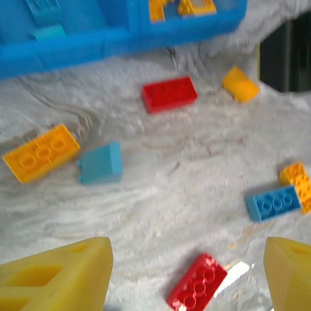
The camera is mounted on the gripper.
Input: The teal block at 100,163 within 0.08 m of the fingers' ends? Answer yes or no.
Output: no
